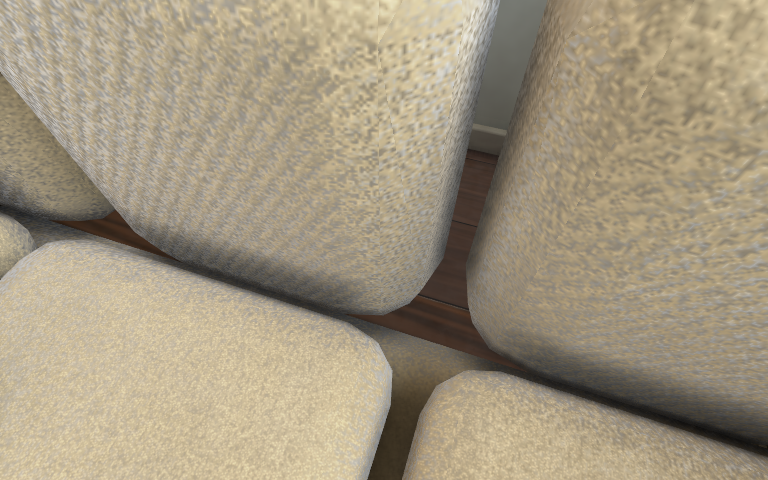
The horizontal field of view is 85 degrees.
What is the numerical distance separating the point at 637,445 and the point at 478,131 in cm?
118.2

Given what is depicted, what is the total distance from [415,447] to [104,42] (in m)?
0.398

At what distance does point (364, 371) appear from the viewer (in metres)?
0.385

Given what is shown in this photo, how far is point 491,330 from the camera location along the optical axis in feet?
1.560

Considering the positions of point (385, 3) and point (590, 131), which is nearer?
point (385, 3)

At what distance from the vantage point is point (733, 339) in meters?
0.310

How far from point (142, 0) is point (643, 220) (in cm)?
32.5

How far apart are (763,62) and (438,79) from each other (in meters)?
0.159

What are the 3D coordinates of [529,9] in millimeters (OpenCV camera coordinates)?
(391, -619, 1123)

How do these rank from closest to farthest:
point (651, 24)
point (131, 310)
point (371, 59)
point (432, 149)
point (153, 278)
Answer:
point (651, 24) < point (371, 59) < point (432, 149) < point (131, 310) < point (153, 278)

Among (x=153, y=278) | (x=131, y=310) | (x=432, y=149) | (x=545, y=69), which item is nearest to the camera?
(x=545, y=69)

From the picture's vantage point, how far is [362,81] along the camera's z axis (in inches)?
9.85

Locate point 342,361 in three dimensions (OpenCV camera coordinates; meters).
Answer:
(-0.038, 0.111, 0.382)

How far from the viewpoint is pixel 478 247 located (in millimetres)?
461

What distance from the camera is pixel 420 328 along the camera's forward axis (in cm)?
82.8

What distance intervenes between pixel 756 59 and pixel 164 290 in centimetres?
46.9

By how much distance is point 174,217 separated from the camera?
1.504 feet

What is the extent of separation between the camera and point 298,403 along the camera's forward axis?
355 millimetres

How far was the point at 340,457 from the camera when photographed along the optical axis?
0.347 meters

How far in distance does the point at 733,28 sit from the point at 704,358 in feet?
0.901

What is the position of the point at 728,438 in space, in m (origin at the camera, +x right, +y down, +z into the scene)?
(0.405, 0.233, 0.491)

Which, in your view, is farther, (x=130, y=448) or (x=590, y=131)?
(x=130, y=448)

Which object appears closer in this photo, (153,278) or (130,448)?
(130,448)
